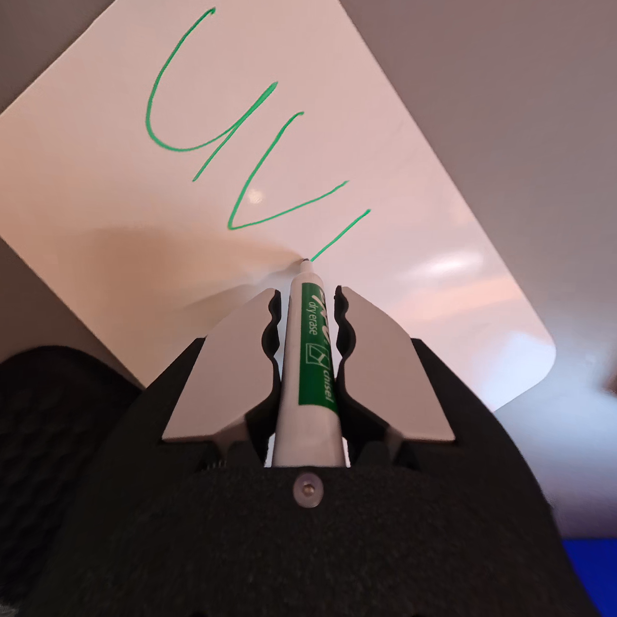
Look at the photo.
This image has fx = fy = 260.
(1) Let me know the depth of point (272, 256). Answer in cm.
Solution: 15.9 centimeters
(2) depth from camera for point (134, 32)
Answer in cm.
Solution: 13.9 centimeters
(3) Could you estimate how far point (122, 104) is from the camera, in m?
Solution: 0.144 meters
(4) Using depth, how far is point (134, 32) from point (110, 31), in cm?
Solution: 1.3 centimeters
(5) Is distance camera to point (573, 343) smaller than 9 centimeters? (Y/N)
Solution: N
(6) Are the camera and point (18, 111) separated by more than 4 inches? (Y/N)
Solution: Y
